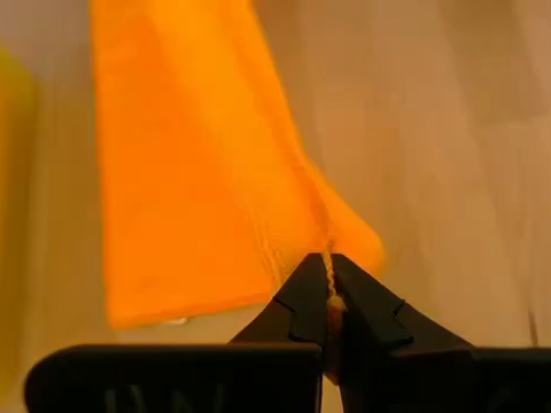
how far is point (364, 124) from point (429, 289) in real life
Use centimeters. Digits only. 10.8
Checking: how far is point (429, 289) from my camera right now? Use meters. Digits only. 0.204
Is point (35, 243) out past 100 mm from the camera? yep
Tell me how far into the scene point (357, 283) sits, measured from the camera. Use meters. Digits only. 0.082
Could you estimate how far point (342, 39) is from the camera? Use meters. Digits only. 0.251
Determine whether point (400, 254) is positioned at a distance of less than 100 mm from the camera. nope
